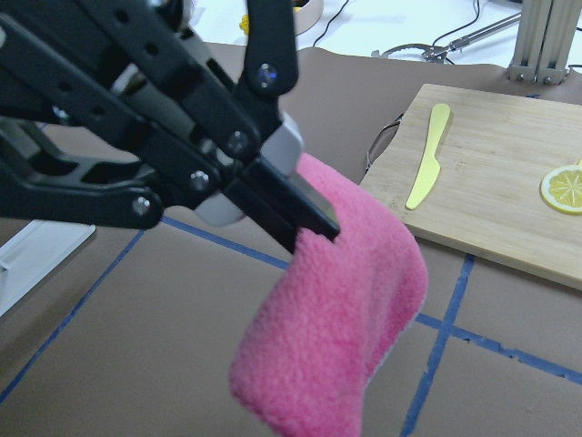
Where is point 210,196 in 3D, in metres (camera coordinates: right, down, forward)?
(-0.028, -0.007, 0.144)

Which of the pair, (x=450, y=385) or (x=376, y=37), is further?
(x=376, y=37)

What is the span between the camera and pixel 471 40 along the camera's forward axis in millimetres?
792

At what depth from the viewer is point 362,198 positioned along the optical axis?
7.64 inches

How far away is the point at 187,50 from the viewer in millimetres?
112

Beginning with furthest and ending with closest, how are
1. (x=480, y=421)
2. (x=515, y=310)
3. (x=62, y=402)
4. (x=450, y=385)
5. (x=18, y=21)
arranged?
(x=62, y=402)
(x=515, y=310)
(x=450, y=385)
(x=480, y=421)
(x=18, y=21)

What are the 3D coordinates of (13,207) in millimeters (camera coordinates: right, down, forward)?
(-89, -3, 133)

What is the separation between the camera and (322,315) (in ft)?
0.527

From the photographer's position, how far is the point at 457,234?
17.03 inches

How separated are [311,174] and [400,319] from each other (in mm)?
92

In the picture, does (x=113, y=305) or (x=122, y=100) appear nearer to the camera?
(x=122, y=100)

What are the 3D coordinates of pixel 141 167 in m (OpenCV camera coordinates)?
(-0.051, -0.017, 0.142)

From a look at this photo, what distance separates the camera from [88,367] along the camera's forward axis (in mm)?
460

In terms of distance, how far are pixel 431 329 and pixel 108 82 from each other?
14.22 inches

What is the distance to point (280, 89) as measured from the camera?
12.6cm

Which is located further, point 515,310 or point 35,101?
point 515,310

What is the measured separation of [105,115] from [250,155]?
43mm

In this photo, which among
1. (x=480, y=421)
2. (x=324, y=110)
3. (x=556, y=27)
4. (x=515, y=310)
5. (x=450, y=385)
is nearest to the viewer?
(x=480, y=421)

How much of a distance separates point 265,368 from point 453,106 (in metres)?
0.495

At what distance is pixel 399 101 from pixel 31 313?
0.567m

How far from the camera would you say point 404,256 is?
0.205m

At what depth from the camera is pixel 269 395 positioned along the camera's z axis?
0.487 ft

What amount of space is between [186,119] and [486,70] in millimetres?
586
